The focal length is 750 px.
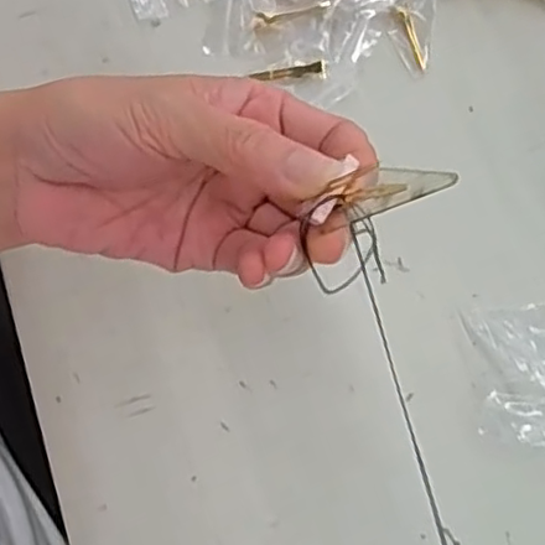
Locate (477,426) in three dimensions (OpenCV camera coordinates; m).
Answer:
(0.090, 0.066, 0.340)

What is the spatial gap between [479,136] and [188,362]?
7.27 inches

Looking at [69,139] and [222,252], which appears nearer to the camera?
[69,139]

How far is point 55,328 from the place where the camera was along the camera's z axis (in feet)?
1.199

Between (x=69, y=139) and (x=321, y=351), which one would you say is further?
(x=321, y=351)

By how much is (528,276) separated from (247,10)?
0.675 ft

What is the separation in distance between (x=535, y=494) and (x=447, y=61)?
0.706ft

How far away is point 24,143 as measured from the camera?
0.259m

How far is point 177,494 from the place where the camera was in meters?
0.345

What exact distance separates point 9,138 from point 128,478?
0.163m

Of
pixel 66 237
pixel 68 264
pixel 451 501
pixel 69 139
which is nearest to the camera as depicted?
pixel 69 139

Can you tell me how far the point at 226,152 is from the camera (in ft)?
0.747

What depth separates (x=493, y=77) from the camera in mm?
388

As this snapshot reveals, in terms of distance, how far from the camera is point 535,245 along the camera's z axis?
36.6cm

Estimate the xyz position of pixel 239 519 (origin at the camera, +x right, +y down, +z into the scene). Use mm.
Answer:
(-13, 102, 339)

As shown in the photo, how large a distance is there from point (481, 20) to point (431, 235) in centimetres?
12.8

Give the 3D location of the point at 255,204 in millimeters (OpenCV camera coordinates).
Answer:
(-6, -25, 276)

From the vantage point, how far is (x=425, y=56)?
391 millimetres

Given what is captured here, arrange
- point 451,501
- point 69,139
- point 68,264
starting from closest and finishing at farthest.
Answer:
point 69,139 → point 451,501 → point 68,264

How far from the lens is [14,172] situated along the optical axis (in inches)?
10.47

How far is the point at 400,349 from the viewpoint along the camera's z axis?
35.5 cm

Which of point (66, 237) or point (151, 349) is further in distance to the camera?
point (151, 349)

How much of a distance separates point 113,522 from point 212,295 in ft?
0.343
